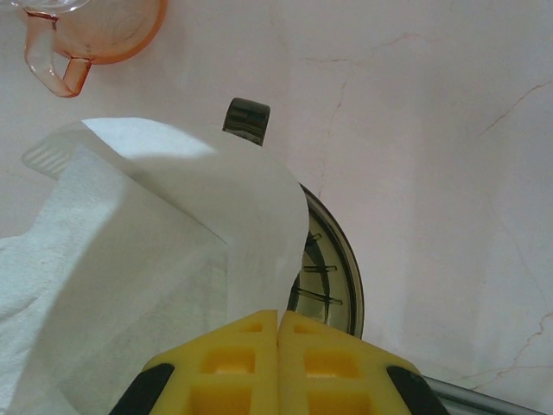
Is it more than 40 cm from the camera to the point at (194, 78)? Nope.
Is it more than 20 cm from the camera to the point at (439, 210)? Yep.
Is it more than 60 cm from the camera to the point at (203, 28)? Nope.
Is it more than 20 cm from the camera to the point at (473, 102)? Yep.
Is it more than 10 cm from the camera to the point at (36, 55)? Yep.
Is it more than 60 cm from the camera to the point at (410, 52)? Nope.
